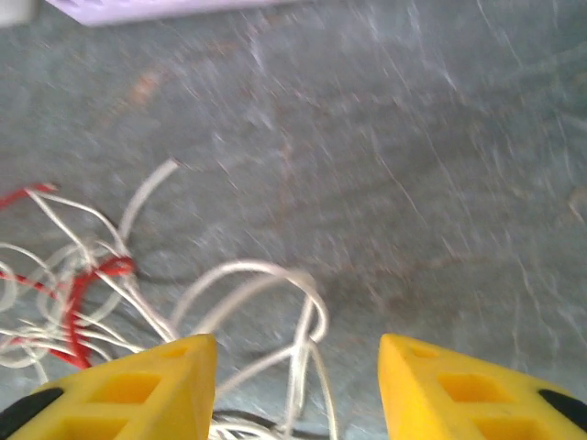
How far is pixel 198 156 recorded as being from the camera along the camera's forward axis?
16.7 centimetres

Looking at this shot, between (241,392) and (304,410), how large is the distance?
27mm

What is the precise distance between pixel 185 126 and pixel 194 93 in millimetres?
16

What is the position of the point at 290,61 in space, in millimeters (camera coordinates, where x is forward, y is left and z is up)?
(158, 3, 69)

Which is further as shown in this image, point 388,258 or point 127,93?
point 127,93

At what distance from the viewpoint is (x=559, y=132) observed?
126 mm

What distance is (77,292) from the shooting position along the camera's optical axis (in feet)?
0.583

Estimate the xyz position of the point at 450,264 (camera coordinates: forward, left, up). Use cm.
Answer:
(13.2, -5.7, -1.8)

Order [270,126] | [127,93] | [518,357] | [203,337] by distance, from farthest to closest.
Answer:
1. [127,93]
2. [270,126]
3. [518,357]
4. [203,337]

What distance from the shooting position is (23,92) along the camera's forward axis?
0.204 meters

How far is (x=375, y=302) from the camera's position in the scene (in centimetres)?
13.8

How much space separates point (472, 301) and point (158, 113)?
0.532ft

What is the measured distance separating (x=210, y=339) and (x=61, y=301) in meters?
0.137

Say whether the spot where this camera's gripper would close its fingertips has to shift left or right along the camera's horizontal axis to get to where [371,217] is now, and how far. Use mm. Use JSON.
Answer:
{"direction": "right", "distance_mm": 29}

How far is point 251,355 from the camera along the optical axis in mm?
150

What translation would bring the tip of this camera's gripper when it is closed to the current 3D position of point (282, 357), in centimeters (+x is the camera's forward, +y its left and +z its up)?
(5.3, 0.7, -2.2)

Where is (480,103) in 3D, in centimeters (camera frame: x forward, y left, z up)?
(13.5, -6.9, 4.3)

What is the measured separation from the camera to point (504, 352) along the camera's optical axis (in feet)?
0.408

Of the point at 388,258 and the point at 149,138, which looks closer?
the point at 388,258

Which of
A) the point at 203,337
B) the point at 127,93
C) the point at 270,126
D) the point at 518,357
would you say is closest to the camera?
the point at 203,337

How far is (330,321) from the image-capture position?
5.61 inches

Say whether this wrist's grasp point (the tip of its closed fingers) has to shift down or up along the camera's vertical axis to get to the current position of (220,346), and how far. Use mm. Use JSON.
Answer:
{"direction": "down", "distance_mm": 21}

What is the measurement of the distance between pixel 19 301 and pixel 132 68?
13.7cm

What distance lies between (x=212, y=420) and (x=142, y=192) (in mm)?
109

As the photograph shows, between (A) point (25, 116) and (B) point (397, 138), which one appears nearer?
(B) point (397, 138)

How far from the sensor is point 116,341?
17.0 cm

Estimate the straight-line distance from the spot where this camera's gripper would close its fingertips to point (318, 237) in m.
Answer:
0.061
